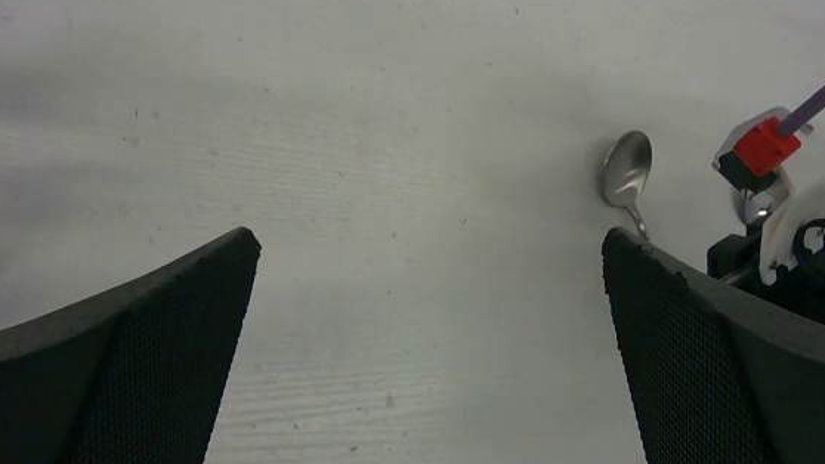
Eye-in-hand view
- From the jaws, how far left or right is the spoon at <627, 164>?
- That's 120 mm to the right.
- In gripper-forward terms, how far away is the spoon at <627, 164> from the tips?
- Roughly 170 mm.
